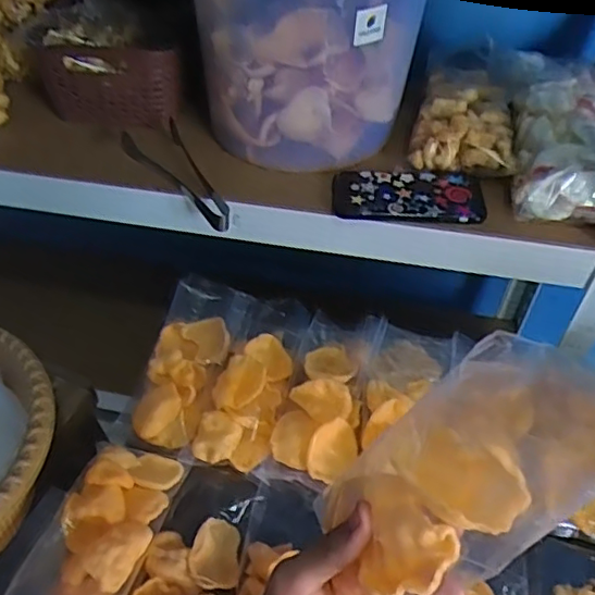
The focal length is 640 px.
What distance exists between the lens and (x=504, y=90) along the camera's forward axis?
730 millimetres

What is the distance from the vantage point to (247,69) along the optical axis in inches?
24.64

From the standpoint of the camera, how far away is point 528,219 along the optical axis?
2.080 ft

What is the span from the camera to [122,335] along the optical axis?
1222mm

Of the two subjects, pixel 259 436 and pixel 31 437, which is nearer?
pixel 31 437

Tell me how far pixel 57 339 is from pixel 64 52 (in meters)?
0.60

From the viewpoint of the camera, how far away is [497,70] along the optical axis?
0.74 m

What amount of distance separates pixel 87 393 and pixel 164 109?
326mm

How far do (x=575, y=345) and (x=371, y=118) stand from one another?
0.32 m

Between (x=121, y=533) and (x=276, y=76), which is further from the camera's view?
(x=276, y=76)

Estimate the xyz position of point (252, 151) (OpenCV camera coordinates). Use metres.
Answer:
(-0.049, -0.154, 0.698)

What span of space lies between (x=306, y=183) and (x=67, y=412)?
344 millimetres

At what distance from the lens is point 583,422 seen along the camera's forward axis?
24.25 inches

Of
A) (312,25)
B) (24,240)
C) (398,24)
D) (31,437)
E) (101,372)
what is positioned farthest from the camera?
(101,372)

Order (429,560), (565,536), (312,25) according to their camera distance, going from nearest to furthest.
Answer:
(429,560) → (565,536) → (312,25)

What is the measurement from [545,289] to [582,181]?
397 mm

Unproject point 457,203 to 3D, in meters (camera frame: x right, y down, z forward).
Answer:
(0.154, -0.089, 0.646)

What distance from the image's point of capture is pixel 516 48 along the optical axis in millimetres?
774

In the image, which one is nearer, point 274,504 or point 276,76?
point 274,504

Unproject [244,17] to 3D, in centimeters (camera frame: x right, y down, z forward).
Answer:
(-5.2, -26.1, 62.7)

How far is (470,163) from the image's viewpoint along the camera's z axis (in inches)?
26.60

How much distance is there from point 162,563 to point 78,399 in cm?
21.2

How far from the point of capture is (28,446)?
470mm
